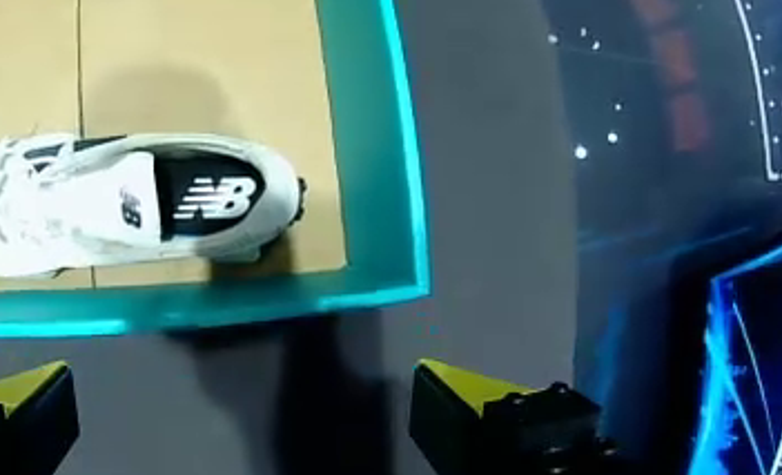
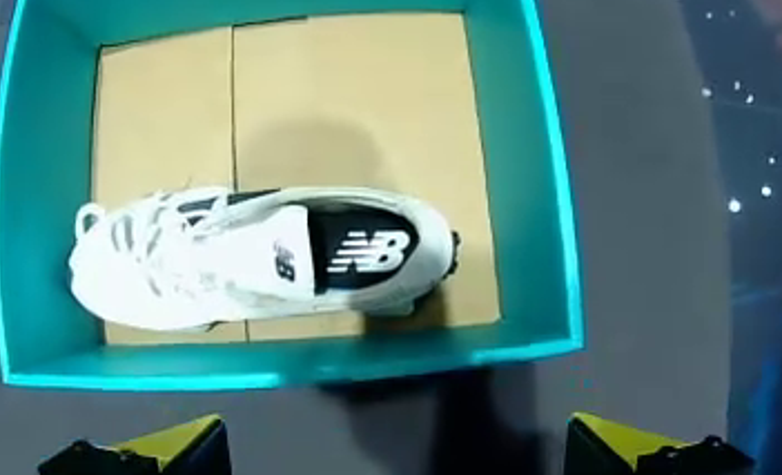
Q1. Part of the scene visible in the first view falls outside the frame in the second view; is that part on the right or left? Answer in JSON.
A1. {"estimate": "right"}

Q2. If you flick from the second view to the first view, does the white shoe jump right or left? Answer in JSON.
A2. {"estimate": "left"}

